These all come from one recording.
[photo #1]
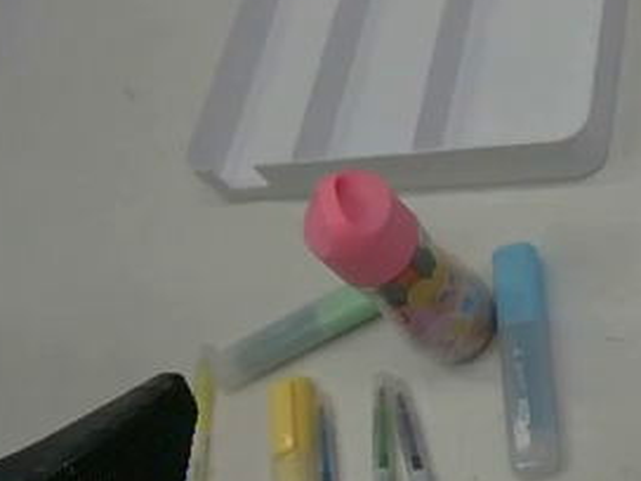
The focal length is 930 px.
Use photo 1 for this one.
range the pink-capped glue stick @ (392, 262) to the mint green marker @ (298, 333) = 5.5 in
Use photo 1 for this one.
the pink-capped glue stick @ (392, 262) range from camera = 15.4 in
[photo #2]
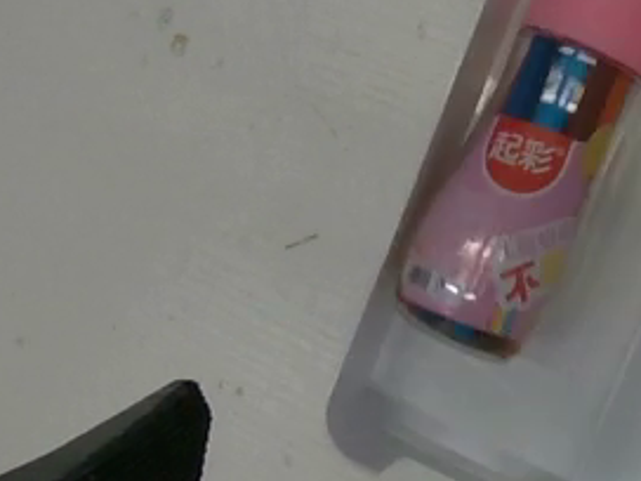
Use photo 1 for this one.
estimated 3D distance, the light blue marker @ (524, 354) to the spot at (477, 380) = 1.2 in
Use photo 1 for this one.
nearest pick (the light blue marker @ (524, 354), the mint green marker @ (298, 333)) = the light blue marker
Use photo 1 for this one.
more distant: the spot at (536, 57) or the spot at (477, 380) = the spot at (536, 57)
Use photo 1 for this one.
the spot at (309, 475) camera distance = 18.8 in
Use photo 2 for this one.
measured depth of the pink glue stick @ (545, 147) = 10.0 in
